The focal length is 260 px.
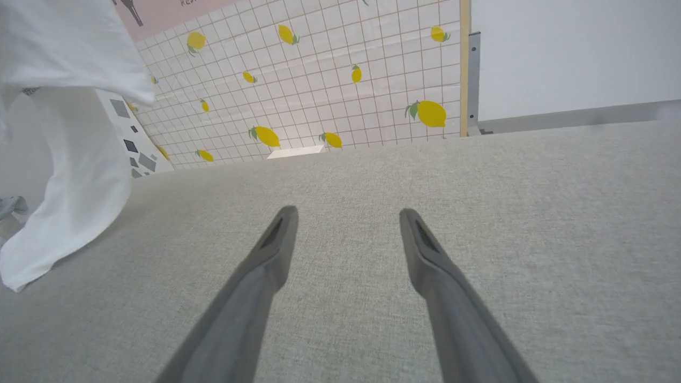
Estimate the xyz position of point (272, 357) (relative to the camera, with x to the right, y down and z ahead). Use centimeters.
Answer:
(-4.1, 10.0, 15.9)

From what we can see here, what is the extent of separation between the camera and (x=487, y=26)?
78.1 cm

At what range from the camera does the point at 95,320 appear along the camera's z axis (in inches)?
8.50

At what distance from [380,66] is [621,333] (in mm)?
755

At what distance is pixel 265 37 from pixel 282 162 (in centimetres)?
58.3

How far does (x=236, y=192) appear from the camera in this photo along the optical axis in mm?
342

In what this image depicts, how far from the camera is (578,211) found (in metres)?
0.193

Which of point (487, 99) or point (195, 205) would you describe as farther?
point (487, 99)

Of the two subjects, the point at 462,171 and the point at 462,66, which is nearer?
the point at 462,171

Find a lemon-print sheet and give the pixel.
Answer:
(329, 80)

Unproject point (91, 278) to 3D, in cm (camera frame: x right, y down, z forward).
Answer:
(-25.9, 9.0, 26.6)

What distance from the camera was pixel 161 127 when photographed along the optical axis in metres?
1.105

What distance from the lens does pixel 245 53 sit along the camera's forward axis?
82.6 centimetres

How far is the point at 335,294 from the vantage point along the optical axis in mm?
182

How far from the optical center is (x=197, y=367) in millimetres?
51

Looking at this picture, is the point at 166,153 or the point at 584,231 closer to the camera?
the point at 584,231

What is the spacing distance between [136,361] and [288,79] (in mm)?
819

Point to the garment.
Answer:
(77,176)

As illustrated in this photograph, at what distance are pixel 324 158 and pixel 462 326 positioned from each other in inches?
12.66
